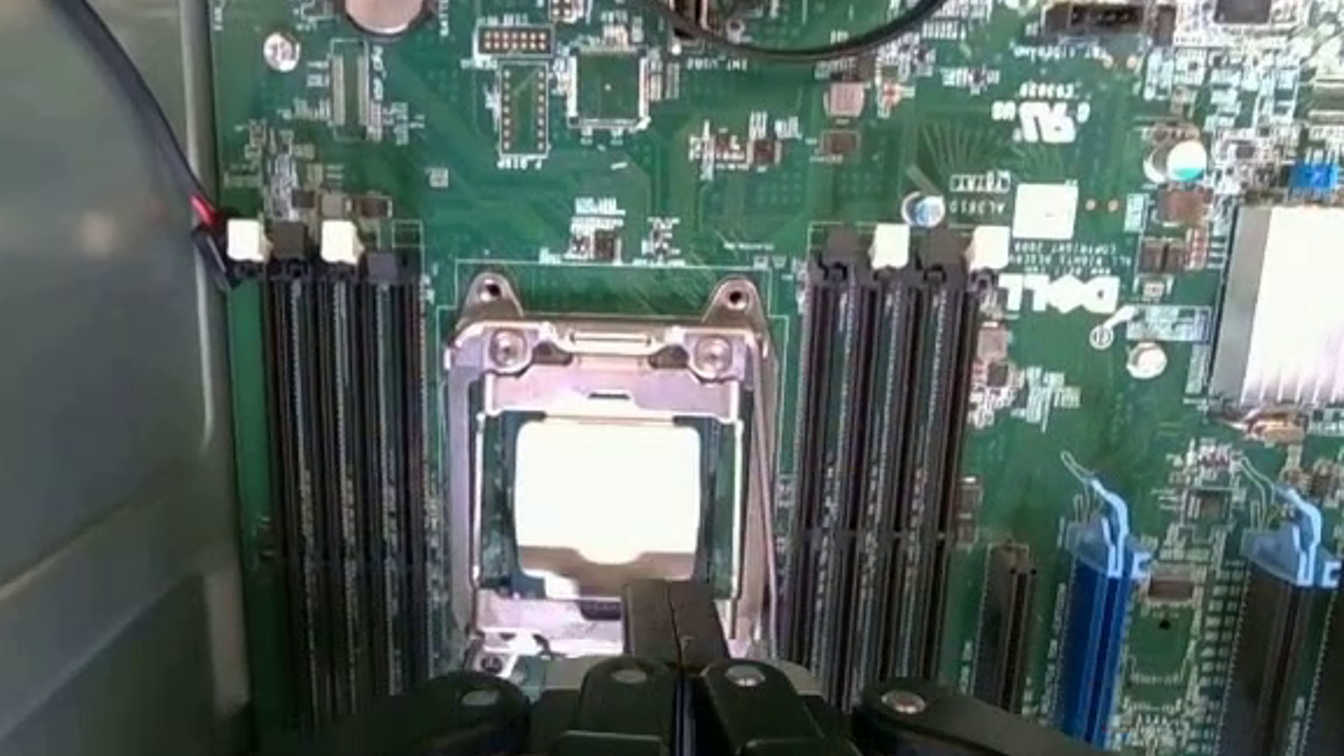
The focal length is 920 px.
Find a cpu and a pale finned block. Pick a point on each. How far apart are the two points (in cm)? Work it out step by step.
Cpu: at (603, 493), depth ≈ 21.1 cm
Pale finned block: at (1277, 306), depth ≈ 19.0 cm
Offset in the image plane ≈ 14.7 cm
Depth offset = 21.1 - 19.0 = 2.1 cm
Distance = √(offset in the image plane² + depth offset²) = √(14.7² + 2.1²) = 14.8 cm
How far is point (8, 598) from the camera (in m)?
0.148
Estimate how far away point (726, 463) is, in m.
0.212
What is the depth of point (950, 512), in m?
0.212
